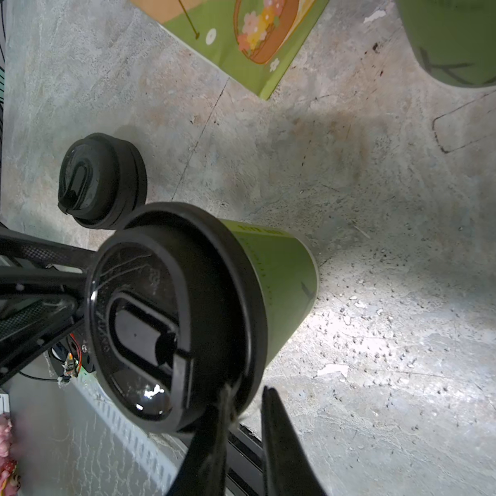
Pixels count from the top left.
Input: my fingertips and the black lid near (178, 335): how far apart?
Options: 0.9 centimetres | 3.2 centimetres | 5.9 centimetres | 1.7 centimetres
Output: 3.2 centimetres
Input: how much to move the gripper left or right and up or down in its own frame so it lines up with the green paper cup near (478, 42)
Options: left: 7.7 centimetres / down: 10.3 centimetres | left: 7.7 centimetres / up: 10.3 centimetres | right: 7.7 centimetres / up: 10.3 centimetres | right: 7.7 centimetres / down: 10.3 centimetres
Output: right: 7.7 centimetres / up: 10.3 centimetres
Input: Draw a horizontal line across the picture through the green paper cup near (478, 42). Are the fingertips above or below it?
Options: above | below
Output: below
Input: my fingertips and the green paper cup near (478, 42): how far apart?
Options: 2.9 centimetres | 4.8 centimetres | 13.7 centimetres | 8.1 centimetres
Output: 13.7 centimetres
